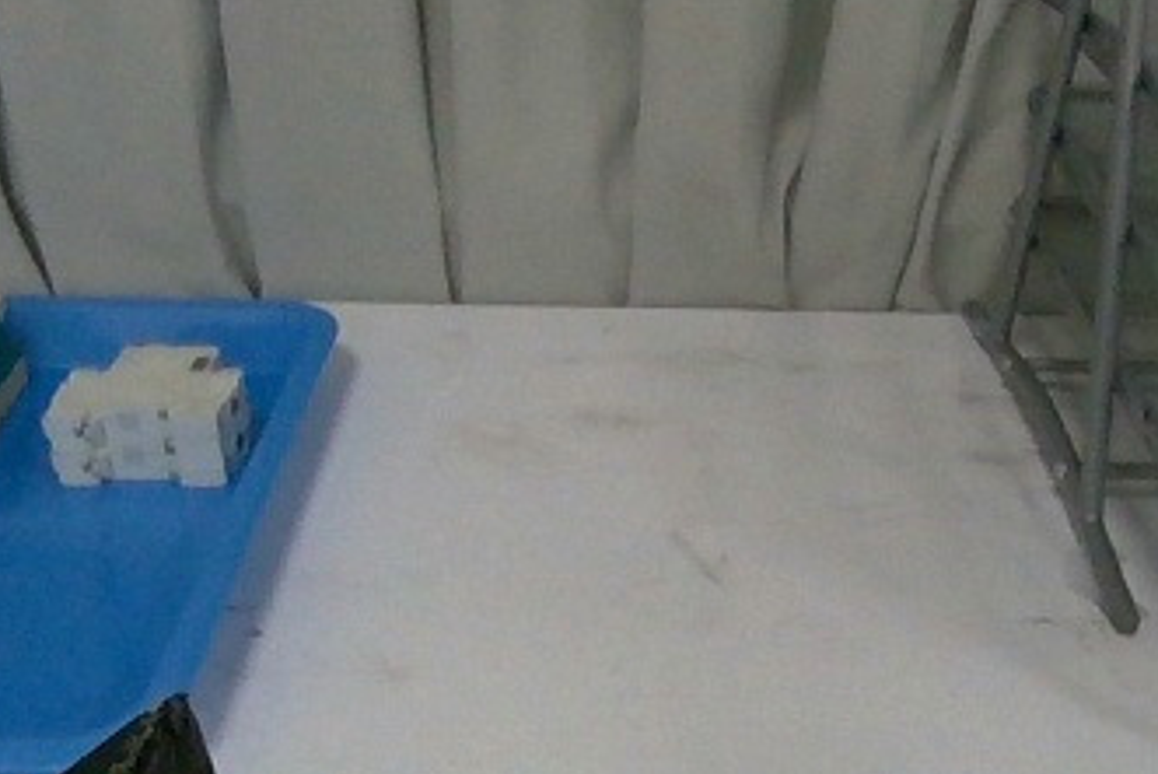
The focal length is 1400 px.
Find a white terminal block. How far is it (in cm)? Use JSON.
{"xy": [162, 415], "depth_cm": 58.6}
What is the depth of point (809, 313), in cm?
76.7
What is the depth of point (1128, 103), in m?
0.514
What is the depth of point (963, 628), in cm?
53.4
